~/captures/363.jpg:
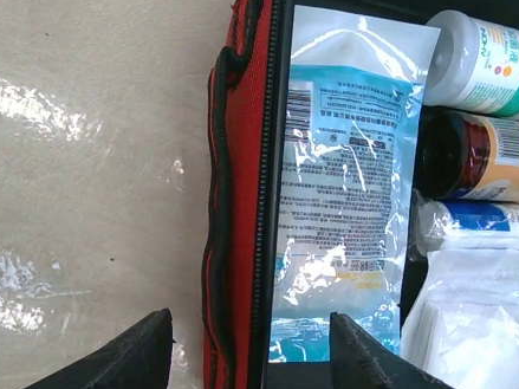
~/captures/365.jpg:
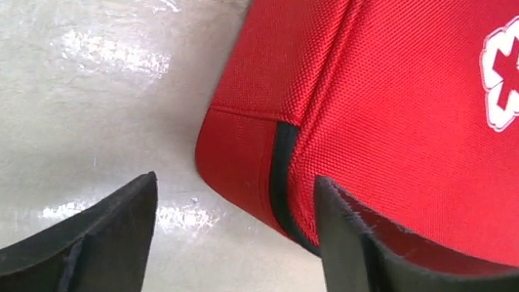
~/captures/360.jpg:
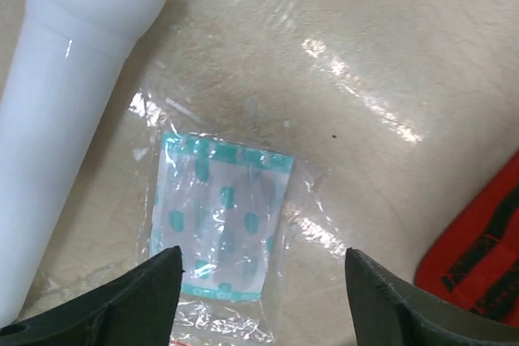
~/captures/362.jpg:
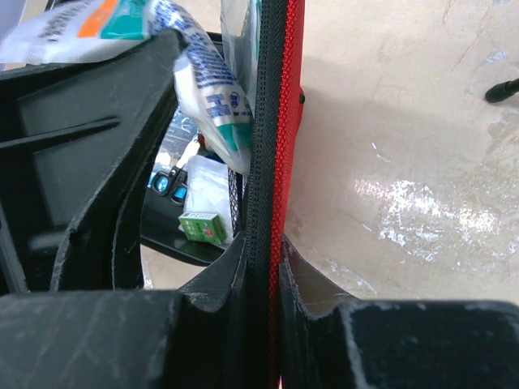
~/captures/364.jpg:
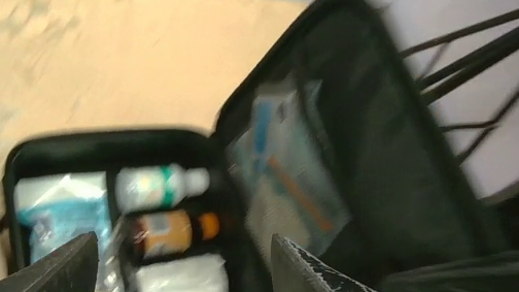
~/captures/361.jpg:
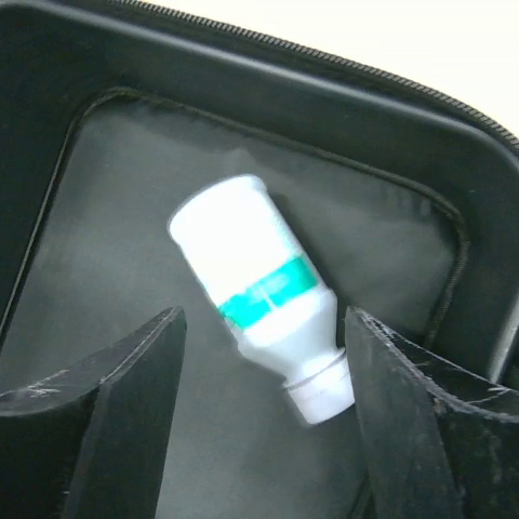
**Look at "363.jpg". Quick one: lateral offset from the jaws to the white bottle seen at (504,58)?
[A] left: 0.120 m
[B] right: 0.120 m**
B

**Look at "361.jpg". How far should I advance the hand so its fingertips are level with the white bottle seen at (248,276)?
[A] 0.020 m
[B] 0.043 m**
A

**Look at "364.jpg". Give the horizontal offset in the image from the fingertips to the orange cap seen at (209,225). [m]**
Right: 0.014 m

